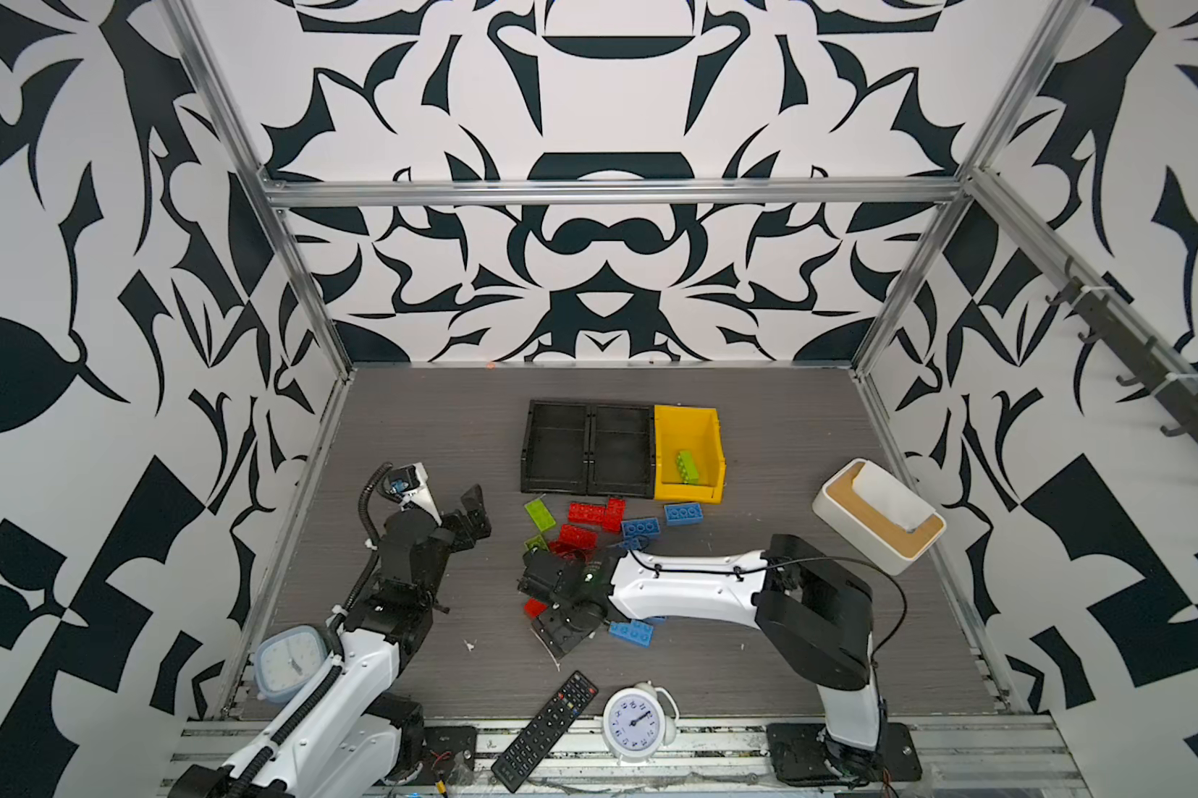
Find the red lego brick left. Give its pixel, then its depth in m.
(585, 513), 0.985 m
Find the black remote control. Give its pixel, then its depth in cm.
(549, 728), 76.6 cm
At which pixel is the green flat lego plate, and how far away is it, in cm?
(536, 509), 99.6 cm
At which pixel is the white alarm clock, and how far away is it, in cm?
(638, 722), 75.7 cm
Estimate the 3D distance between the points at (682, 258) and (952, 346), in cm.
51.9
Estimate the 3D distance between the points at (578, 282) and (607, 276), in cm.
6.0
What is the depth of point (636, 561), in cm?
61.6
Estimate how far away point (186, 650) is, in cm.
79.6
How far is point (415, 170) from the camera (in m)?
0.94
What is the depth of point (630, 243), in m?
1.06
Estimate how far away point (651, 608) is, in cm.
59.9
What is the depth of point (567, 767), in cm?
74.7
